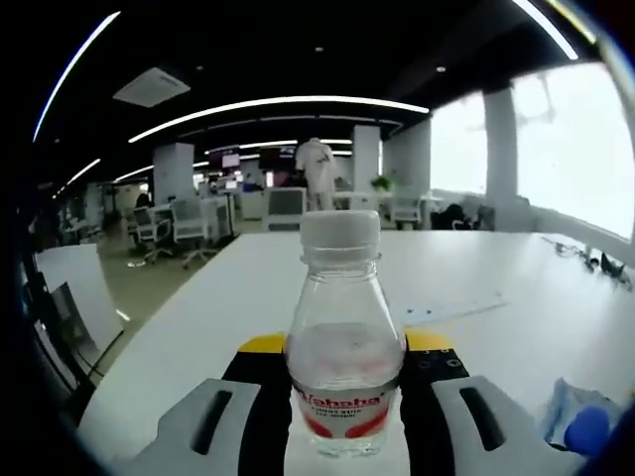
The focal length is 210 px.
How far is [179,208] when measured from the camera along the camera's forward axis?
2041 millimetres

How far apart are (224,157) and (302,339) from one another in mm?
3384

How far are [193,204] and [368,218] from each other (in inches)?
109.57

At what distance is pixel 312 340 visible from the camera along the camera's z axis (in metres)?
0.076

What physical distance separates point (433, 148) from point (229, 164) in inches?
150.12

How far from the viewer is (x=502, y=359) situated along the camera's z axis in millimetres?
195

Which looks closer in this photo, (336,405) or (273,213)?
(336,405)

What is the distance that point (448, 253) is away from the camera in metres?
0.625

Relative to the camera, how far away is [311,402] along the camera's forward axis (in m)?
0.078

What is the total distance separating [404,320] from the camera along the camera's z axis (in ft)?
1.035

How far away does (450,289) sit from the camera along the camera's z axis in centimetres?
40.4

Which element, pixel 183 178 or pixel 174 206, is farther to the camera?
pixel 183 178

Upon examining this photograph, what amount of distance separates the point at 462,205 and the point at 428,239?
2196 mm

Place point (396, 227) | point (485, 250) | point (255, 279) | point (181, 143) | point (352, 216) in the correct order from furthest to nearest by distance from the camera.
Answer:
point (181, 143), point (396, 227), point (485, 250), point (255, 279), point (352, 216)

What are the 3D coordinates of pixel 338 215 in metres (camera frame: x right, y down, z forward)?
(0.000, -0.010, 0.073)

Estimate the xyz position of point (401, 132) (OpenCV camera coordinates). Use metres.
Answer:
(1.708, -3.061, 4.987)

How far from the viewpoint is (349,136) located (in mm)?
5147
